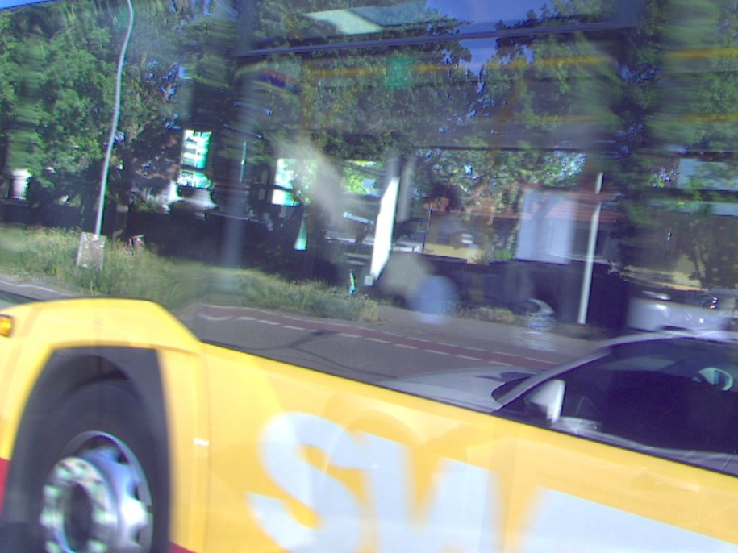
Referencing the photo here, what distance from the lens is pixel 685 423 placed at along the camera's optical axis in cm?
400

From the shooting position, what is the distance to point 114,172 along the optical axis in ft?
13.2

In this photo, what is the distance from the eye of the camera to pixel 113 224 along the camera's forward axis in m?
4.01

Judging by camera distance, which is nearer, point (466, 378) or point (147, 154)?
point (466, 378)

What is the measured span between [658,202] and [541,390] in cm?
273

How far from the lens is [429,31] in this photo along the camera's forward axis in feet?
6.66

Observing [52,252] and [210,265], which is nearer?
[210,265]

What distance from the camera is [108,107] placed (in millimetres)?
3997

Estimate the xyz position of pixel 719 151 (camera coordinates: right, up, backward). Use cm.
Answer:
(180, 62, -387)

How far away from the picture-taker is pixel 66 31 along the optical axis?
3.81 meters

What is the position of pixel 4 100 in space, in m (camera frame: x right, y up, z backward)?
(-1.63, 0.77, -3.95)

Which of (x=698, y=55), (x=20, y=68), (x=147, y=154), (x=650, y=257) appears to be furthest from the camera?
(x=147, y=154)

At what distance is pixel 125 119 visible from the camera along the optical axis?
4053mm

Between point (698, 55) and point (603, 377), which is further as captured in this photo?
point (603, 377)

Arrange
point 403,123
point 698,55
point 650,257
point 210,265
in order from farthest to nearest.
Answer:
point 403,123
point 210,265
point 698,55
point 650,257

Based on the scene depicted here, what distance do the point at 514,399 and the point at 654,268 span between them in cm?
253

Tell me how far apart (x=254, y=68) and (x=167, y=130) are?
164cm

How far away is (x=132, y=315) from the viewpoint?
294cm

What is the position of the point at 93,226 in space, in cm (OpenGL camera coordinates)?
(-122, 22, -388)

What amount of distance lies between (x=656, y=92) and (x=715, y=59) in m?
0.93

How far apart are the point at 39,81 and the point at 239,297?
1580mm

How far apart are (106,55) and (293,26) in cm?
89

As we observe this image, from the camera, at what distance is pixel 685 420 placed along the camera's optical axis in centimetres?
401
